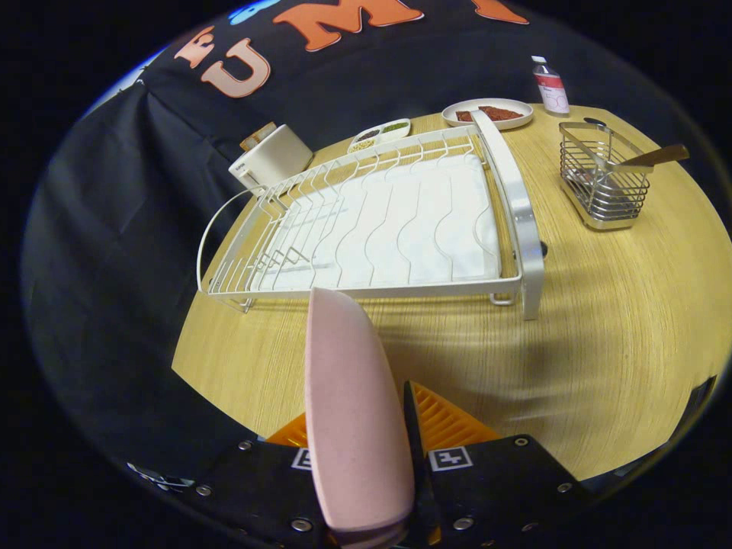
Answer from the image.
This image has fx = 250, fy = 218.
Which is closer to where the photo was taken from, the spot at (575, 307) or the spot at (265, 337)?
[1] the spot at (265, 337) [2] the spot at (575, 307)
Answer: [2]
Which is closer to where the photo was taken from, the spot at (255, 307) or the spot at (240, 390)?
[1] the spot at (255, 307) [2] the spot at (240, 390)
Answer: [2]
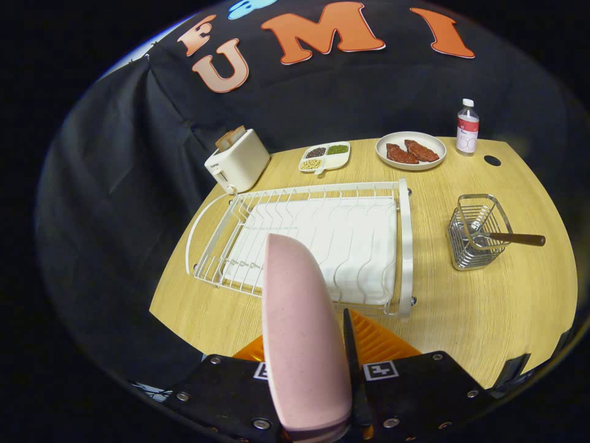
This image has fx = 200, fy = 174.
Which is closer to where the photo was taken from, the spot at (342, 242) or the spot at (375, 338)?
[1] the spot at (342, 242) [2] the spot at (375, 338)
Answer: [2]
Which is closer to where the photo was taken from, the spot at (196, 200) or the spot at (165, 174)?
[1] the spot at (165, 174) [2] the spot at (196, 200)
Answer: [1]
